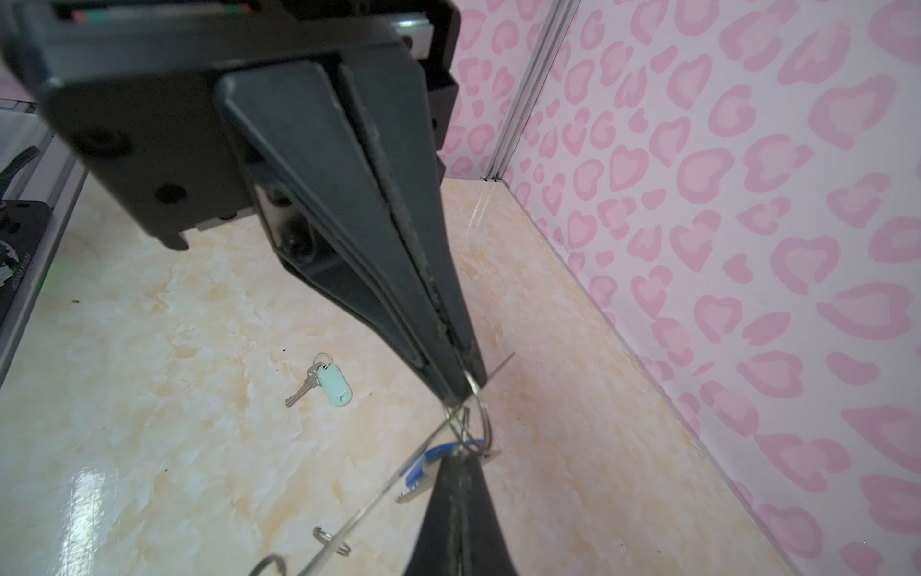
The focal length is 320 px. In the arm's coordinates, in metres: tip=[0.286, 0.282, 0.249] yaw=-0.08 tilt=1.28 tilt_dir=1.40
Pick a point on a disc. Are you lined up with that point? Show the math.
Disc: at (331, 539)
Spot straight below the gripper: below the picture
Offset right in the picture ≈ -0.031 m
Offset up in the picture ≈ 0.023 m
Picture right, in the arm's axes = (cos(yaw), sin(yaw)) = (cos(-0.08), sin(-0.08)) = (0.997, -0.080)
Picture up, in the arm's axes = (-sin(yaw), cos(yaw)) = (0.080, 0.997)
Move = offset right × picture right + offset up × picture up = -0.031 × (0.997, -0.080) + 0.023 × (0.080, 0.997) = (-0.029, 0.025) m
Goal = tip + move = (0.286, 0.282) + (-0.029, 0.025) = (0.257, 0.307) m
Distance to move = √((-0.029)² + 0.025²) = 0.038 m
Lined up (within 0.02 m)? 0.038 ≥ 0.02, so no
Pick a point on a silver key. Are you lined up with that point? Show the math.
Silver key: at (301, 392)
Spot straight below the gripper: below the picture
Offset right in the picture ≈ -0.093 m
Offset up in the picture ≈ 0.134 m
Picture right, in the arm's axes = (cos(yaw), sin(yaw)) = (cos(-0.08), sin(-0.08)) = (0.997, -0.080)
Picture up, in the arm's axes = (-sin(yaw), cos(yaw)) = (0.080, 0.997)
Move = offset right × picture right + offset up × picture up = -0.093 × (0.997, -0.080) + 0.134 × (0.080, 0.997) = (-0.082, 0.141) m
Goal = tip + move = (0.286, 0.282) + (-0.082, 0.141) = (0.204, 0.423) m
Distance to move = √((-0.082)² + 0.141²) = 0.163 m
Lined up (within 0.02 m)? 0.163 ≥ 0.02, so no
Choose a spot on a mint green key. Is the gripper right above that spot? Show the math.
Mint green key: at (334, 386)
Spot straight below the gripper: below the picture
Offset right in the picture ≈ -0.064 m
Offset up in the picture ≈ 0.145 m
Picture right, in the arm's axes = (cos(yaw), sin(yaw)) = (cos(-0.08), sin(-0.08)) = (0.997, -0.080)
Picture up, in the arm's axes = (-sin(yaw), cos(yaw)) = (0.080, 0.997)
Move = offset right × picture right + offset up × picture up = -0.064 × (0.997, -0.080) + 0.145 × (0.080, 0.997) = (-0.052, 0.150) m
Goal = tip + move = (0.286, 0.282) + (-0.052, 0.150) = (0.234, 0.432) m
Distance to move = √((-0.052)² + 0.150²) = 0.159 m
Lined up (within 0.02 m)? 0.159 ≥ 0.02, so no
